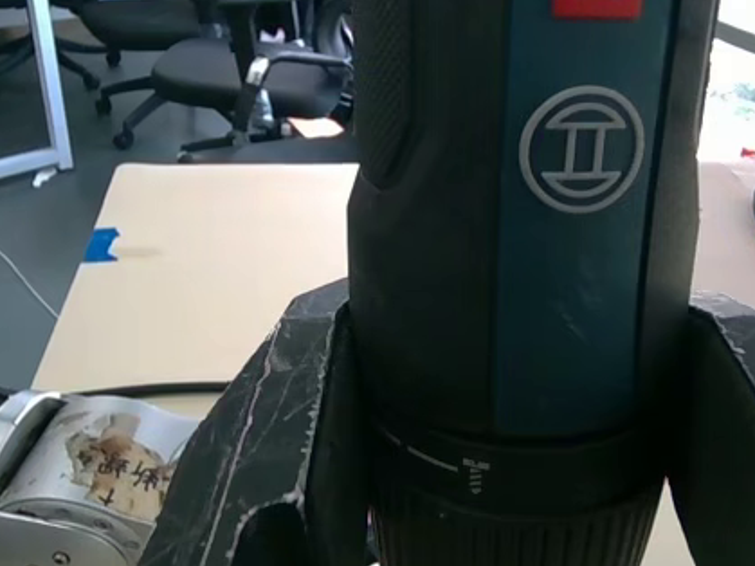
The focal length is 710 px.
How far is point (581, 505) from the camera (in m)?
0.076
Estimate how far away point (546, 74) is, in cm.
6.1
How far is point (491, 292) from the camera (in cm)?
6.7
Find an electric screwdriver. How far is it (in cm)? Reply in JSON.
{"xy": [530, 154], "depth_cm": 6.3}
